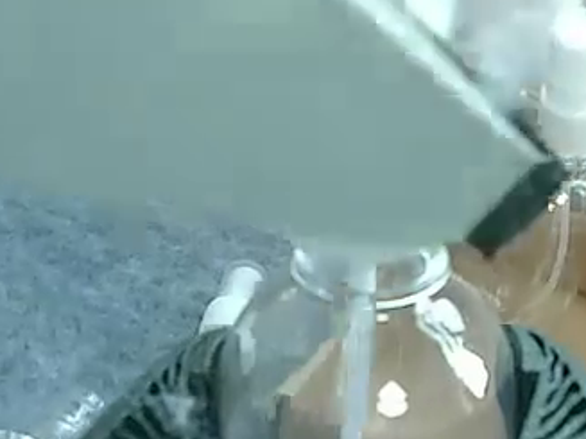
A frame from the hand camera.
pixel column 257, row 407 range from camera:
108 mm
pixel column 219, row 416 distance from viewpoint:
111 mm
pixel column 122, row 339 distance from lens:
304 mm
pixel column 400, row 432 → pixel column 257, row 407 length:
19 mm
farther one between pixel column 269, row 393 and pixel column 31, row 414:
pixel column 31, row 414
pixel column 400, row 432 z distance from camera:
105 mm
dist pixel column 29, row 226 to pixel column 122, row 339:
75 mm
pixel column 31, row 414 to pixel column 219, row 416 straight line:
184 mm
